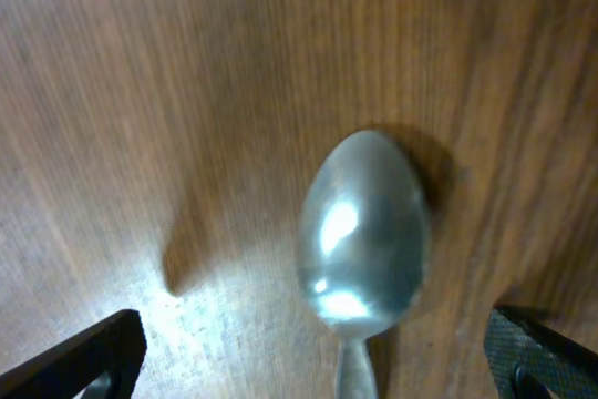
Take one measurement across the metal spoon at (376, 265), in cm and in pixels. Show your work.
True span ≈ 2.8 cm
Endpoints: (299, 262), (424, 267)
Span in pixels = √((424 − 299)² + (267 − 262)²) = 125 px
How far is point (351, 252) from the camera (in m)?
0.074
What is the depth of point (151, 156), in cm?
8.5
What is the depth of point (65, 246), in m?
0.100
